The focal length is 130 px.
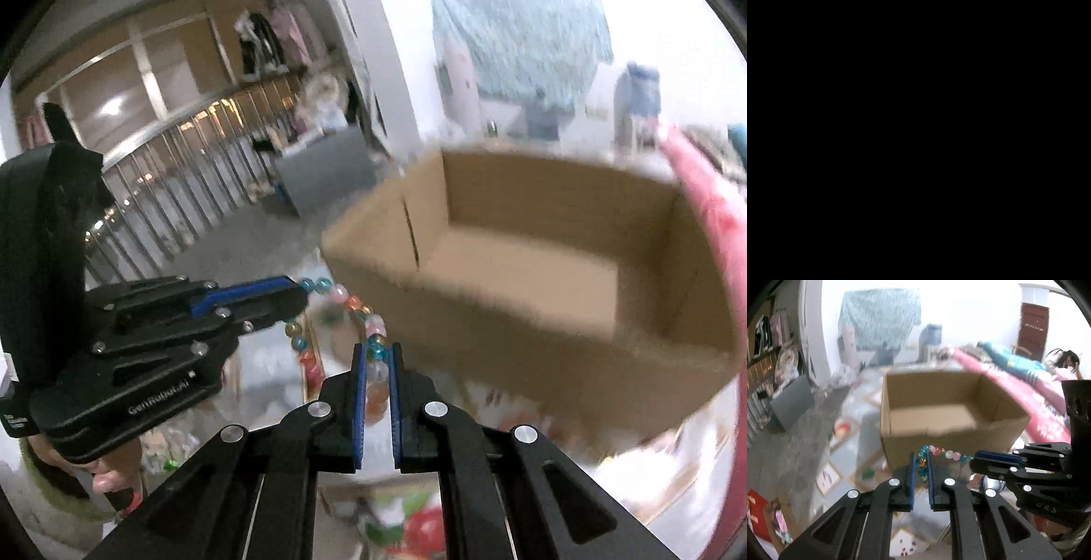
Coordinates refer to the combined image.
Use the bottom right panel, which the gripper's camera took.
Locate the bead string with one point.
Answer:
[941,452]

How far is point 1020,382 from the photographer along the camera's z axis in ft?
1.804

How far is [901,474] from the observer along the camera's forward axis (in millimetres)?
87

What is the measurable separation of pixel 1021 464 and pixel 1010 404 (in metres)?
0.230

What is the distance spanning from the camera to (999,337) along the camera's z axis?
190.9 cm

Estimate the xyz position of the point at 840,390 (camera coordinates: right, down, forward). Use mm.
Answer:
(-1024, -454, 1458)

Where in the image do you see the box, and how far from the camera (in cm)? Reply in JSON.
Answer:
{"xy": [947, 400], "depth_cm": 40.7}

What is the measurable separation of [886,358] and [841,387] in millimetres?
910

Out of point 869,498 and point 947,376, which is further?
point 947,376

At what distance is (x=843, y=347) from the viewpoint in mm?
1558

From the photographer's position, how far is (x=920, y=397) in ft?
1.295

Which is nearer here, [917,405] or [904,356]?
[917,405]

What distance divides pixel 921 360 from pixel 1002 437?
2284 mm

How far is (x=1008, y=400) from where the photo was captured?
0.893ft

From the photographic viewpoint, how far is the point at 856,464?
24.2 cm

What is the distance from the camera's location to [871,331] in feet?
5.292

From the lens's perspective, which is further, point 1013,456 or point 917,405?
point 917,405

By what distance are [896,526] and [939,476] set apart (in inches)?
6.12

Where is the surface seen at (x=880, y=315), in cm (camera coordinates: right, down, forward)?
(-60.1, -170.7, 145.2)
